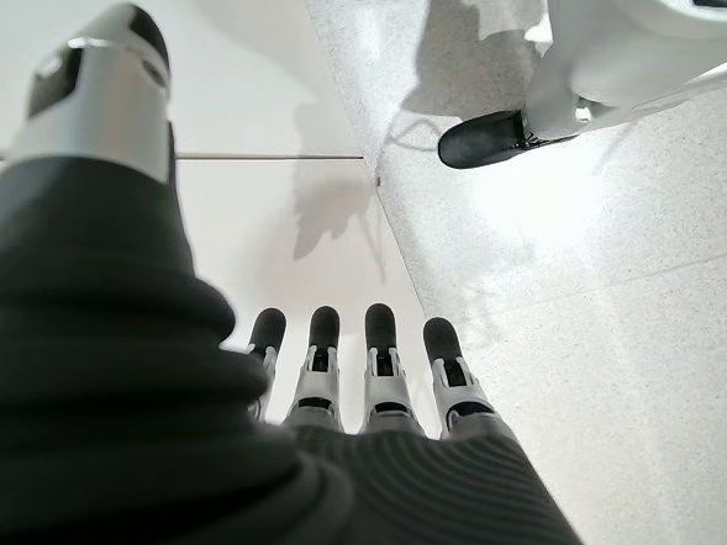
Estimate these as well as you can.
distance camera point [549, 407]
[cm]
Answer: About 60.9 centimetres.
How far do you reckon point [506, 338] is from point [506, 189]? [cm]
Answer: About 22.0 centimetres.
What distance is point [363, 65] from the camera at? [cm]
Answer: About 53.5 centimetres.
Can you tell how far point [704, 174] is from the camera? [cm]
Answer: About 53.2 centimetres.
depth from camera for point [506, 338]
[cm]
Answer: About 60.6 centimetres.
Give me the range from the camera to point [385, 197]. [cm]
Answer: About 58.2 centimetres.
